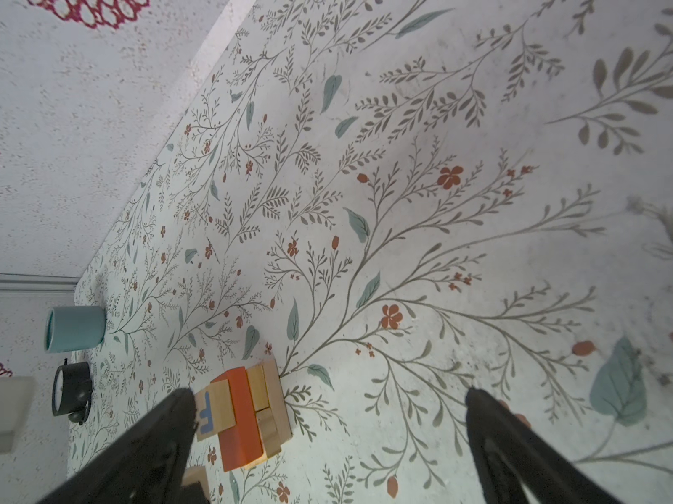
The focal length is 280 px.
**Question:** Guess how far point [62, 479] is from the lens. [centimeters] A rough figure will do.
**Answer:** About 62 centimeters

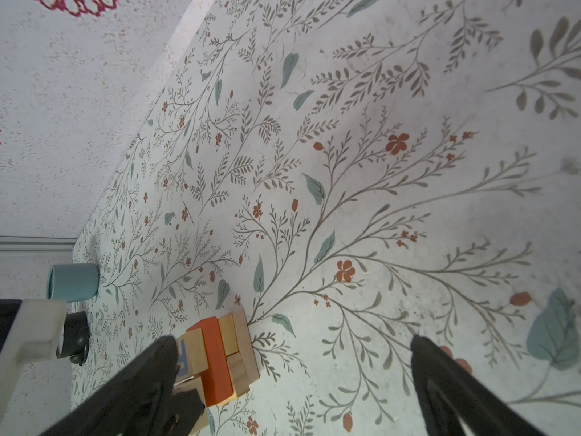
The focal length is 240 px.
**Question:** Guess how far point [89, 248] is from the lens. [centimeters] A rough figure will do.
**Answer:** About 62 centimeters

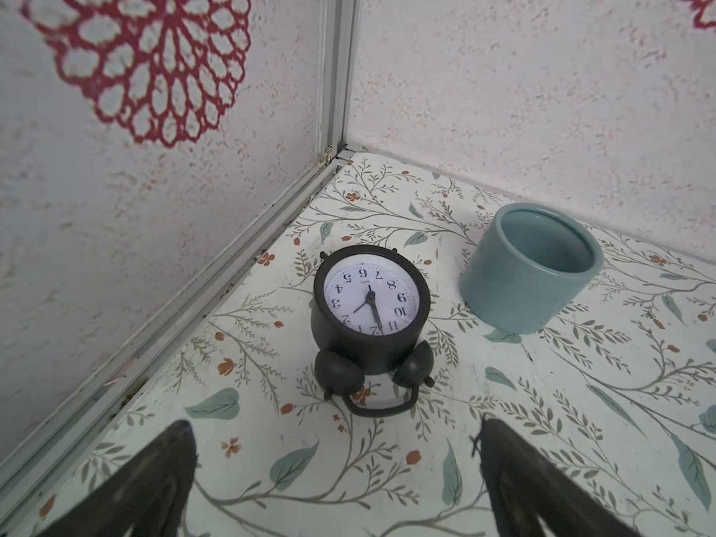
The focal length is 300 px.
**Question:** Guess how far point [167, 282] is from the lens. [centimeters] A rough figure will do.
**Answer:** About 28 centimeters

